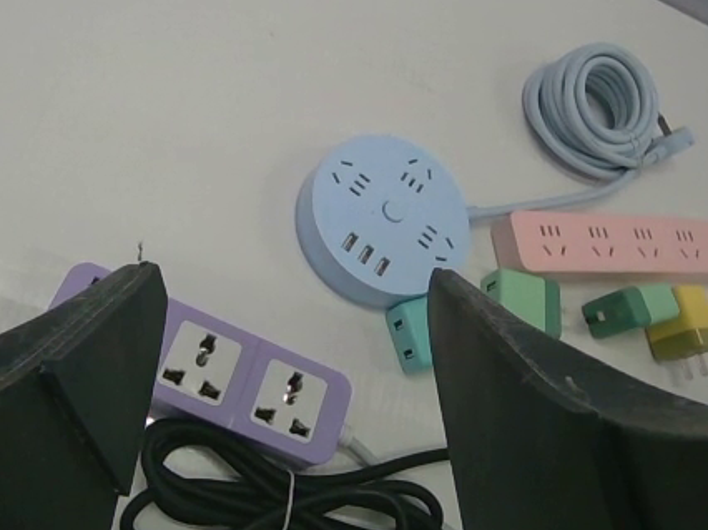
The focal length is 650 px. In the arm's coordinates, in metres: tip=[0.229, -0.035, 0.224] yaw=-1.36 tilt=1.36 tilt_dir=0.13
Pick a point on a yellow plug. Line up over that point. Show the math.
Yellow plug: at (692, 333)
Where the gripper would land: (172, 401)
Offset right in the image ≈ 0.339 m
Offset up in the image ≈ 0.064 m
Image right, in the arm's axes = (cos(yaw), sin(yaw)) = (cos(-1.36), sin(-1.36)) = (0.209, -0.978)
Image up, in the arm's axes = (-sin(yaw), cos(yaw)) = (0.978, 0.209)
Move = offset right × image right + offset up × image up = 0.339 × (0.209, -0.978) + 0.064 × (0.978, 0.209) = (0.133, -0.318) m
Goal = tip + move = (0.229, -0.035) + (0.133, -0.318) = (0.362, -0.353) m
Distance to move = √(0.133² + (-0.318)²) = 0.345 m
Lined up before moving (within 0.02 m)? 0.345 ≥ 0.02, so no
